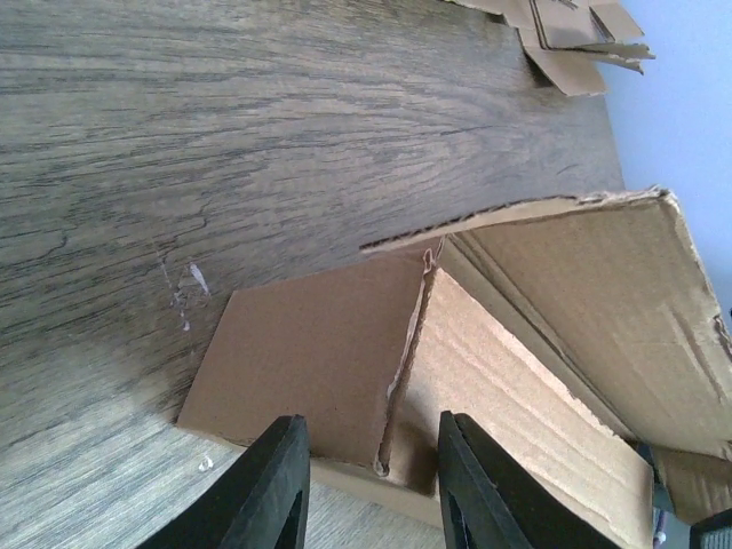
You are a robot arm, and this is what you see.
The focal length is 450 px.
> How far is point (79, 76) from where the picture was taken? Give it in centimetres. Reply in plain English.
Maybe 13.9 centimeters.
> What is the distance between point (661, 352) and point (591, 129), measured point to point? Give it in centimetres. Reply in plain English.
roughly 45.6 centimeters
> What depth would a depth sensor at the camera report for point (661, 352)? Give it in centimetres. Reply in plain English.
14.9 centimeters.
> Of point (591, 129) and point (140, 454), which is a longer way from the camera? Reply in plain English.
Point (591, 129) is the more distant one.
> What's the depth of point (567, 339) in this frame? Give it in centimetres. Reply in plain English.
Approximately 15.6 centimeters.
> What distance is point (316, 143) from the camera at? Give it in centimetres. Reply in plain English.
20.8 centimeters, roughly.
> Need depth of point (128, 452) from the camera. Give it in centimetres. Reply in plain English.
It's roughly 13.5 centimeters from the lens.
